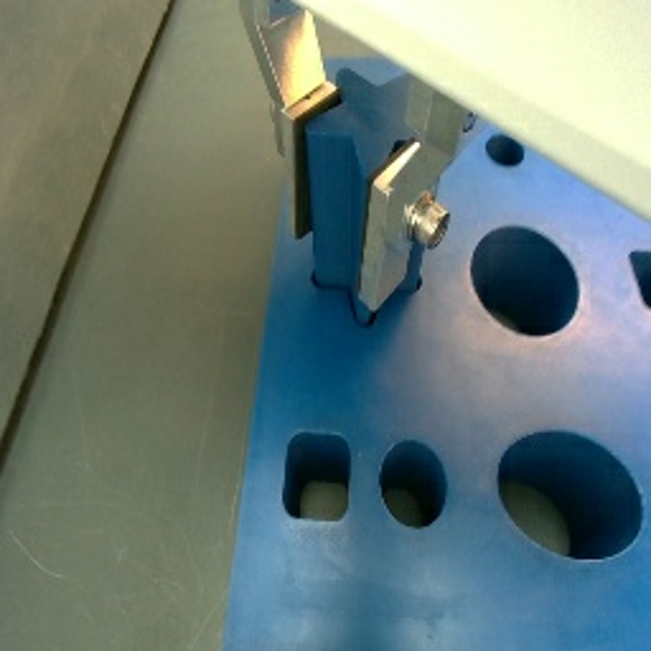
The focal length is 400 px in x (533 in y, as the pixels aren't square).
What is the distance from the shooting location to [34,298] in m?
0.232

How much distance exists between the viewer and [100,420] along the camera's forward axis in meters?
0.214

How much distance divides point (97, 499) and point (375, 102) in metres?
0.188

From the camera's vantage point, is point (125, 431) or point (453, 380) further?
point (125, 431)

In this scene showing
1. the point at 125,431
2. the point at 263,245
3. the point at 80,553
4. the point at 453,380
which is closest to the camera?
the point at 453,380

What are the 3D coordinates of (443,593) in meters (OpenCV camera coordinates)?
(0.041, 0.064, 0.127)

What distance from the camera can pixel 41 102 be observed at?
0.258 metres

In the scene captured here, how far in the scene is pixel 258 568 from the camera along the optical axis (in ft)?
0.431

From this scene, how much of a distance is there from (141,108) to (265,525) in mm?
283

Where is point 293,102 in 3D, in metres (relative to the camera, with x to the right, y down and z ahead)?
(-0.008, -0.055, 0.129)

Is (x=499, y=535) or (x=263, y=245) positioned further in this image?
(x=263, y=245)

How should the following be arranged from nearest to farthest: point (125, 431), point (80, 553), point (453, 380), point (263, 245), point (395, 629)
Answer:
1. point (395, 629)
2. point (453, 380)
3. point (80, 553)
4. point (125, 431)
5. point (263, 245)

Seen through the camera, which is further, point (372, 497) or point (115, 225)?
point (115, 225)

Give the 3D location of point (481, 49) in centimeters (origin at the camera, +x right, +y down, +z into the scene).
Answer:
(2.9, -3.7, 7.0)

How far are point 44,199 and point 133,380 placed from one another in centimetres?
11.0

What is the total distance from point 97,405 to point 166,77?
21.9 cm

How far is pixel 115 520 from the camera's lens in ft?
0.633

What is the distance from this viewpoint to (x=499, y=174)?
196 millimetres

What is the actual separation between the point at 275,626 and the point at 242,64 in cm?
31.5

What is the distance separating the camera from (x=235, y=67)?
32.8 centimetres

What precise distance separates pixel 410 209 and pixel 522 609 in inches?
3.93

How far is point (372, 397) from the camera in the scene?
0.155m

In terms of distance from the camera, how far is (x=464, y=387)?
0.155m
